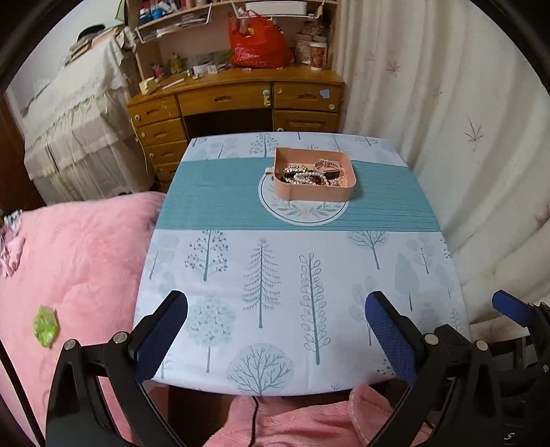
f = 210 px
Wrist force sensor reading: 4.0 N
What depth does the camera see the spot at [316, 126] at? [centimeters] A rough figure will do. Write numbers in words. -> One hundred one centimetres.
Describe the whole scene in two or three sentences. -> A table with a tree-patterned top and a teal band stands in a room, with an open box of small items near its far edge. Behind it is a wooden desk with drawers, with pale curtains to the right and pink bedding to the left. Dark gripper parts are visible along the lower part of the view.
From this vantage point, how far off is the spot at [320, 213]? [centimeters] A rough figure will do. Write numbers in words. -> Forty-three centimetres.
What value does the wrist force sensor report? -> 4.0 N
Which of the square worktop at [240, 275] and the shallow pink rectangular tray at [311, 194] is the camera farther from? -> The shallow pink rectangular tray.
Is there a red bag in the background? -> Yes, there is a red bag above the desk.
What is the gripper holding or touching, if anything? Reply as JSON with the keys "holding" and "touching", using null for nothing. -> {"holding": null, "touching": null}
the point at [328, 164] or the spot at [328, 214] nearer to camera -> The spot at [328, 214].
